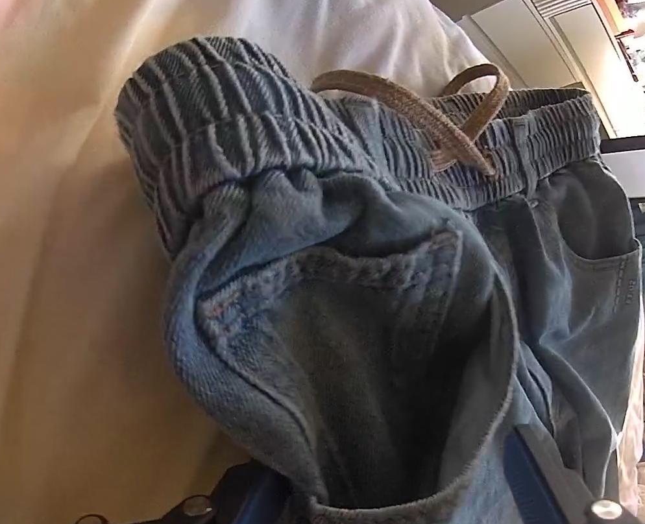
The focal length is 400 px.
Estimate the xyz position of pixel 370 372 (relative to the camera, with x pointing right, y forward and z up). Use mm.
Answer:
(11, 94, -27)

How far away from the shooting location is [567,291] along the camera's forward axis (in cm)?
22.7

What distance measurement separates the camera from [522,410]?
0.177m

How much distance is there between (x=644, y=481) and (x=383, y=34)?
123.6cm

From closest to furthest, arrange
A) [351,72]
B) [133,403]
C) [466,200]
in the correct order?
[133,403] → [351,72] → [466,200]

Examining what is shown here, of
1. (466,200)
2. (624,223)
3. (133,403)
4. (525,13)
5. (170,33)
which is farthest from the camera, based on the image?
(525,13)

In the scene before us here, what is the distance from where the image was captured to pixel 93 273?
0.325ft

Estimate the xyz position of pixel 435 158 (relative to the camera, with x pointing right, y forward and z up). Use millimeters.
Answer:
(49, 170, 48)

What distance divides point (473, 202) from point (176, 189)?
159 millimetres

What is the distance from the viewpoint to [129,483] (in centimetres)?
9.3

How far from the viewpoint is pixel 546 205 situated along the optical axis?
0.230 m

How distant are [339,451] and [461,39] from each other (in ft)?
1.033

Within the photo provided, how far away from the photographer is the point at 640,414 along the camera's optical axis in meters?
0.422

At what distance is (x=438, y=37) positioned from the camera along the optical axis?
0.240m

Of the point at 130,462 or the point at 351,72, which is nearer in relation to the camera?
the point at 130,462

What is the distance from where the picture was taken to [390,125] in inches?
5.97

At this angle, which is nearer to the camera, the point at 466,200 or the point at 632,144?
the point at 466,200

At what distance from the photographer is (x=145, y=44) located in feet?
0.393

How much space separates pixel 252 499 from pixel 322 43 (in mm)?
183

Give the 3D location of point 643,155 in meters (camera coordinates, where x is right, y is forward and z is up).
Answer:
(0.812, 0.774, 0.326)

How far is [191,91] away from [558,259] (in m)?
0.230
